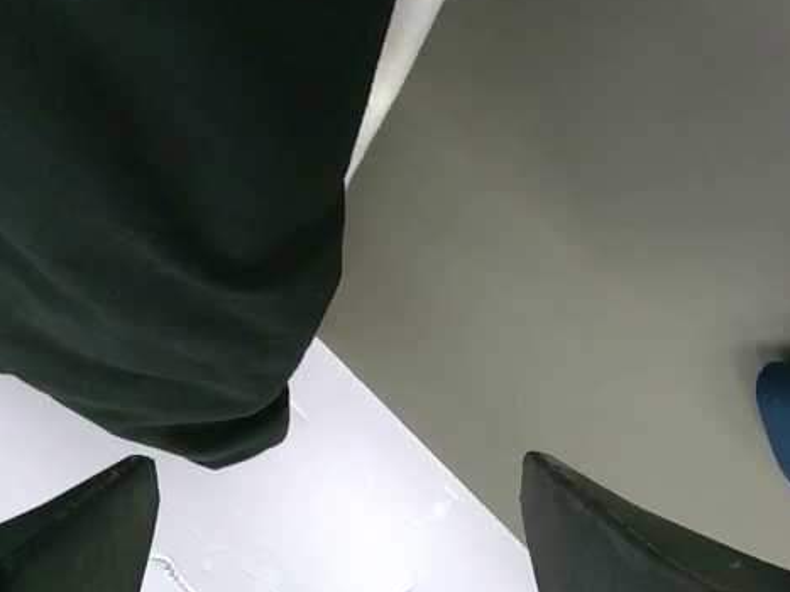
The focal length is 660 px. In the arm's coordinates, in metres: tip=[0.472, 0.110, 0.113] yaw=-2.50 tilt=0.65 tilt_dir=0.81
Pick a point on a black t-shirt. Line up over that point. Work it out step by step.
Black t-shirt: pixel (88, 169)
Where the gripper would land: (521, 243)
Gap right in the image ≈ -0.054 m
Gap up in the image ≈ 0.059 m
Image right, in the arm's axes = (cos(yaw), sin(yaw)) = (cos(-2.50), sin(-2.50)) = (-0.801, -0.598)
Image up, in the arm's axes = (-sin(yaw), cos(yaw)) = (0.598, -0.801)
Move = gap right × image right + gap up × image up = -0.054 × (-0.801, -0.598) + 0.059 × (0.598, -0.801) = (0.079, -0.015) m
Target = tip + move = (0.472, 0.110) + (0.079, -0.015) = (0.551, 0.095) m
Length of the move = √(0.079² + (-0.015)²) = 0.080 m
Lined up already (within 0.02 m)? 0.080 ≥ 0.02, so no
